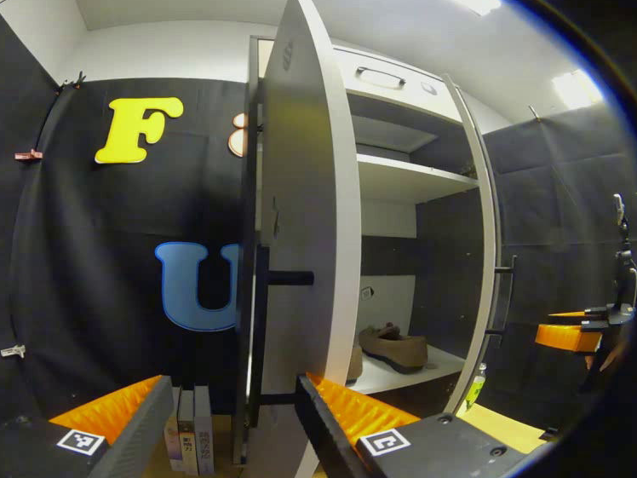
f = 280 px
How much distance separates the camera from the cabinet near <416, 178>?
Somewhere near 56.7cm.
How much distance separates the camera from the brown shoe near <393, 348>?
Somewhere near 52.4cm.
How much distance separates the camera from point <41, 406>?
Somewhere near 38.4cm.
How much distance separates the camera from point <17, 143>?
Somewhere near 41.2cm.
